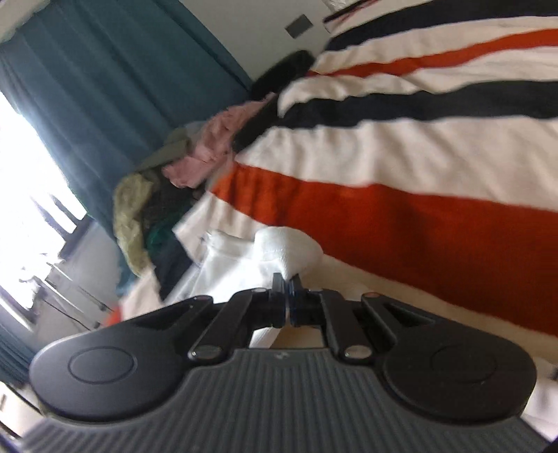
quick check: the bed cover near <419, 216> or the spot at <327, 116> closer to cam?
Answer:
bed cover near <419, 216>
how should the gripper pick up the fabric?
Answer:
pinch a raised fold gently
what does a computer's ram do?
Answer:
holds data it's currently using
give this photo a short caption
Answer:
black gripper over striped bedding
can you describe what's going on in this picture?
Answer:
a black two-fingered gripper is reaching toward a bunched-up bit of white fabric on a surface covered in white, black and orange-red striped cloth. the view is tilted, with some crumpled cloth items further back, a bluish backdrop and bright light coming in on the left.
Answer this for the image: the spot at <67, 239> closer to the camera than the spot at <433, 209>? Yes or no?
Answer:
no
